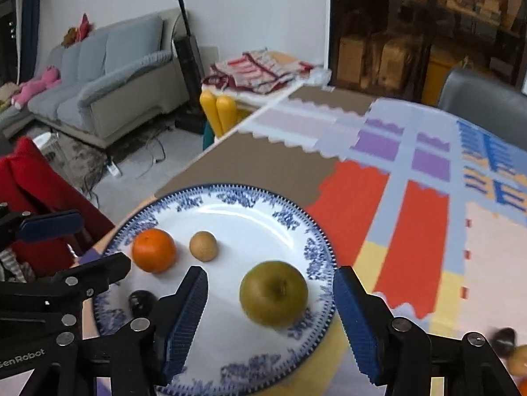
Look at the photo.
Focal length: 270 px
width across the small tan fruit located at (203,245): 2.7 centimeters.
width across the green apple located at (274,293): 4.7 centimeters.
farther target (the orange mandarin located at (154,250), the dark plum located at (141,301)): The orange mandarin.
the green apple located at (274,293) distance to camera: 16.8 centimeters.
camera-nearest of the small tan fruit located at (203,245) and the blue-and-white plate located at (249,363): The blue-and-white plate.
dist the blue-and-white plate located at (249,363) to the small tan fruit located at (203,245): 10.5 centimeters.
